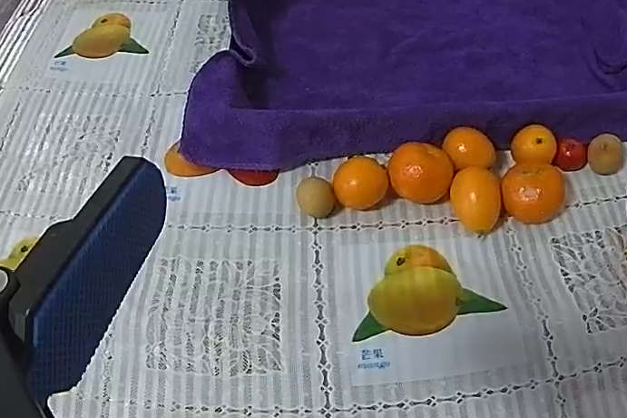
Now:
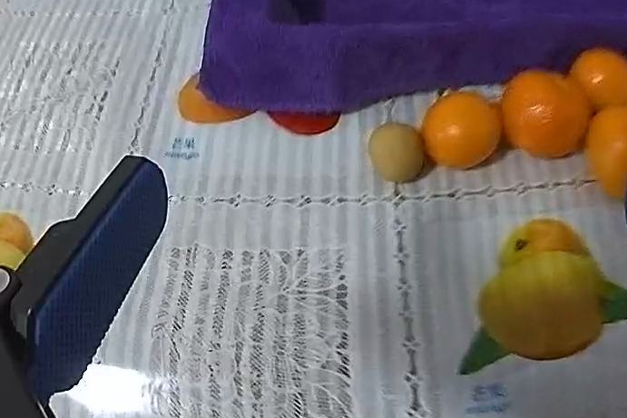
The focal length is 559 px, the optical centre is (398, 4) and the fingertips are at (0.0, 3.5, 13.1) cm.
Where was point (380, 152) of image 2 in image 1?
[304, 198]
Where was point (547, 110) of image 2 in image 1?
[419, 170]
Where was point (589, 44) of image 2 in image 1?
[458, 123]
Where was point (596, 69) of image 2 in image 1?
[461, 141]
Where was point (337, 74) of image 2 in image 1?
[277, 145]
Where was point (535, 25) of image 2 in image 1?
[421, 110]
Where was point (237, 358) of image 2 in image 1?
[205, 328]
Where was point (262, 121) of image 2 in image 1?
[225, 176]
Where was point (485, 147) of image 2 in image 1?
[376, 195]
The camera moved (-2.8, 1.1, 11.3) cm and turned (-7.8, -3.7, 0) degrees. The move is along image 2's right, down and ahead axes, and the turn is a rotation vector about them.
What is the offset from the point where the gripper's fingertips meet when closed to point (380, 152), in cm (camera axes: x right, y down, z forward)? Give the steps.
In image 1: (304, 198)
Lens distortion: too large to triangulate
Depth ≈ 22.7 cm
Right of the camera ≈ -0.8 cm
Down from the camera ≈ 6.2 cm
From the fingertips = (right, down, depth) - fingertips = (-0.8, 6.2, 22.7) - (0.0, 3.5, 13.1) = (-0.8, 2.7, 9.6) cm
Would closing now pinch that exact spot? no
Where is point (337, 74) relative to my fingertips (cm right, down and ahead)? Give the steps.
In image 1: (277, 145)
Lens distortion: too large to triangulate
Depth ≈ 24.6 cm
Right of the camera = (x - centre x) × depth / focal length = (337 - 398) × 24.6 / 559 = -2.7 cm
Down from the camera = (y - centre y) × depth / focal length = (74 - 4) × 24.6 / 559 = 3.1 cm
From the fingertips = (right, down, depth) - fingertips = (-2.7, 3.1, 24.6) - (0.0, 3.5, 13.1) = (-2.7, -0.4, 11.5) cm
Would closing now pinch that exact spot? no
